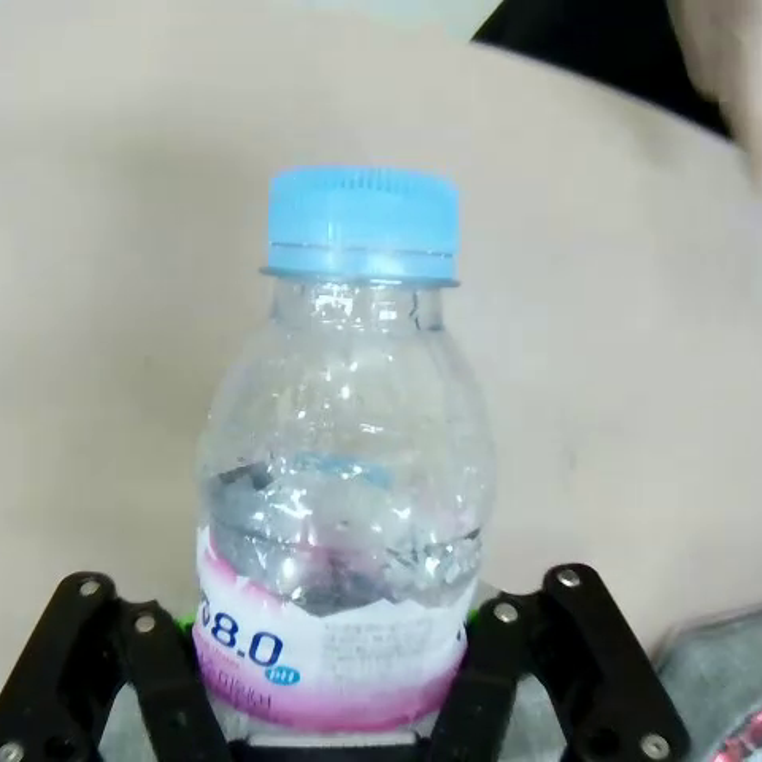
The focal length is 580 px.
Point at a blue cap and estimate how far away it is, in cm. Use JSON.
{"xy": [354, 223], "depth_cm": 8.8}
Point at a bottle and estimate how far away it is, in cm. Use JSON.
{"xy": [348, 453], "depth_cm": 9.2}
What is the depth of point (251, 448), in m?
0.10
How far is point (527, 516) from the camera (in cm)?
25.4
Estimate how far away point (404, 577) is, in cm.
8.9
